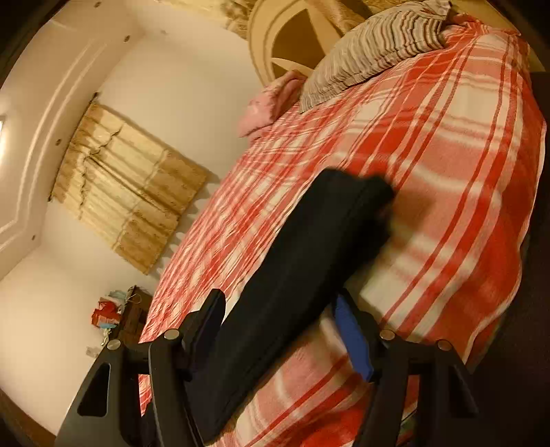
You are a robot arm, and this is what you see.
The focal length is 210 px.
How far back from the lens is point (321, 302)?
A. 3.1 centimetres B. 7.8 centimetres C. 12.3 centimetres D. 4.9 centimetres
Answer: C
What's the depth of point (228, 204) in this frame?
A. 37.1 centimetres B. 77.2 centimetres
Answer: B
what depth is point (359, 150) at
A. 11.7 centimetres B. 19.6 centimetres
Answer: B
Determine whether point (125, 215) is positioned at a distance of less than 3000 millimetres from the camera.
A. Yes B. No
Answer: A
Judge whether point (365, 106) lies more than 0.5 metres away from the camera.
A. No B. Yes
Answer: A
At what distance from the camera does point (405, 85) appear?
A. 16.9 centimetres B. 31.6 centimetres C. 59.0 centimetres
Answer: A
